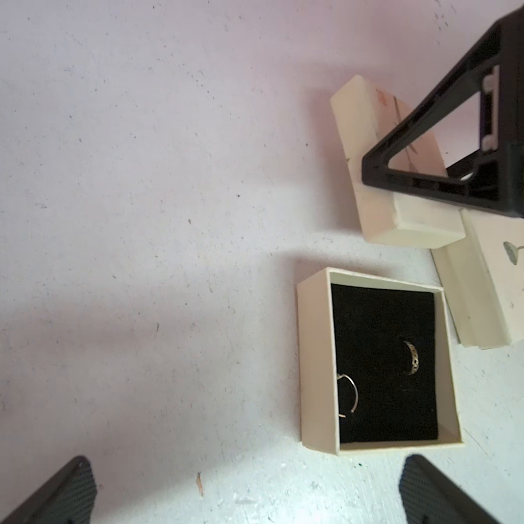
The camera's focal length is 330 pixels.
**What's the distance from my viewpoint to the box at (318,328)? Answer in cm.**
about 17.7 cm

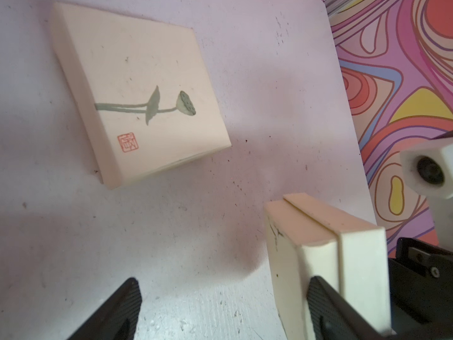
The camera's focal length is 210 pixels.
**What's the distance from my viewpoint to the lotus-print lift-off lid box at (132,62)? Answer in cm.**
about 12.1 cm

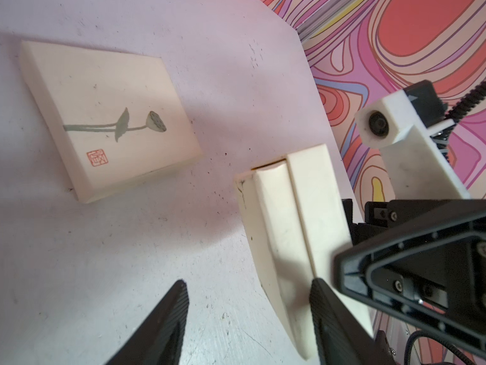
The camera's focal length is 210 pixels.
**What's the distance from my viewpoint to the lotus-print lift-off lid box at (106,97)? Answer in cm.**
about 13.8 cm

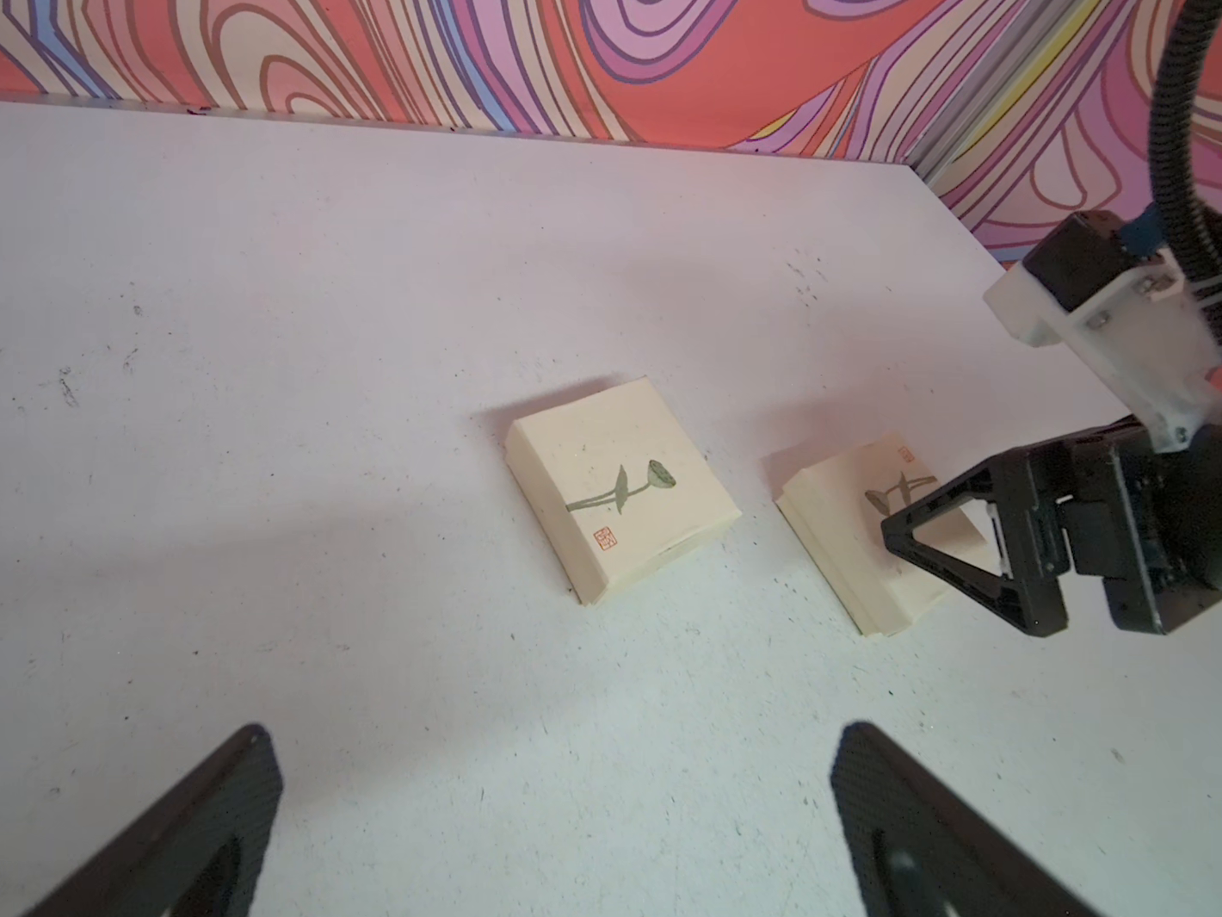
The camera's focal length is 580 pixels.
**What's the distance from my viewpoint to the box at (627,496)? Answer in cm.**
about 27.4 cm

